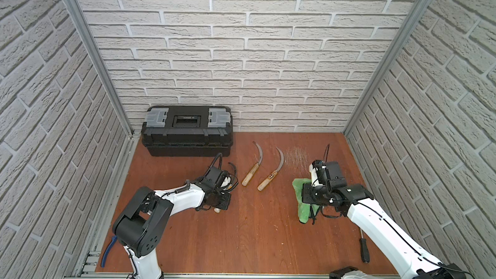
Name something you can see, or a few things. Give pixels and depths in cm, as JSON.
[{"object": "black plastic toolbox", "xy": [187, 130], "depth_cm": 99.8}]
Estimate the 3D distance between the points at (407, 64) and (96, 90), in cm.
123.5
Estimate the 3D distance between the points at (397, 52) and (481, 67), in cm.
34.0
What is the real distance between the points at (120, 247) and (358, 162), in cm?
116.1
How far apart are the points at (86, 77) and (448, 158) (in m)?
1.27
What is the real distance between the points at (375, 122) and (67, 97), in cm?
124.7
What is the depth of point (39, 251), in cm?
67.2
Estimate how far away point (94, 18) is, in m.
0.83
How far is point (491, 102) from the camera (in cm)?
57.3
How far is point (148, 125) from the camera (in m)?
1.01
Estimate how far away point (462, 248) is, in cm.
65.2
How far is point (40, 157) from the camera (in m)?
0.67
